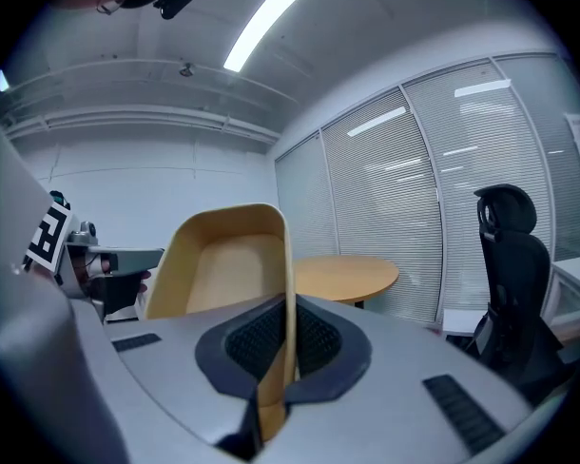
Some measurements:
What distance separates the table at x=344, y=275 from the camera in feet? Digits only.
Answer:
3.0
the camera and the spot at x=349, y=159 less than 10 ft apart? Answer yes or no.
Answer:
yes
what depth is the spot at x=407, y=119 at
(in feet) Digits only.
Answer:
2.9
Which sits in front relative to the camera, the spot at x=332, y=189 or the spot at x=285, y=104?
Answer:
spot at x=332, y=189
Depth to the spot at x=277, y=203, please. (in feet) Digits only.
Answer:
8.4
